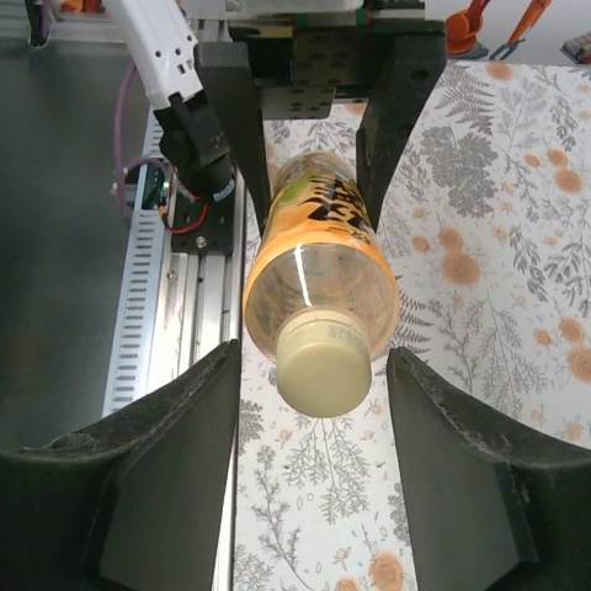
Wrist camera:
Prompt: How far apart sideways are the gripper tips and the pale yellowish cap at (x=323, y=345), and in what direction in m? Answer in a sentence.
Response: The sideways correction needed to align the end effector with the pale yellowish cap at (x=323, y=345) is 0.003 m to the right.

